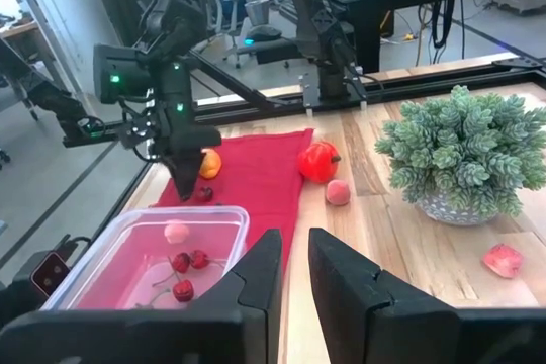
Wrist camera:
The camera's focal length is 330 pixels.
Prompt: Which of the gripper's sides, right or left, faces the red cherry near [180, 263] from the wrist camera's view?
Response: left

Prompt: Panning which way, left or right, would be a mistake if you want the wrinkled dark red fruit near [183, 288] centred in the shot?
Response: right

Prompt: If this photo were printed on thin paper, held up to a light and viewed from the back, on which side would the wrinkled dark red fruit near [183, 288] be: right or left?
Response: right

